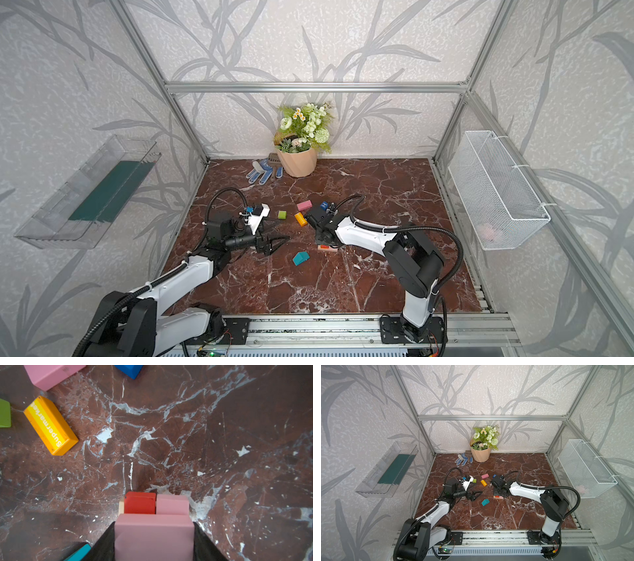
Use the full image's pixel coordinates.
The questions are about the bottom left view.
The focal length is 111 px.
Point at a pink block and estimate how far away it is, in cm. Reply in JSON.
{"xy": [172, 505], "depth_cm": 10.0}
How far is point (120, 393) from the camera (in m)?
0.129
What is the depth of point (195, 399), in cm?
12.2
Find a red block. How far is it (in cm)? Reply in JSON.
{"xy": [140, 502], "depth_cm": 10.2}
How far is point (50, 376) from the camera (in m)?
0.123
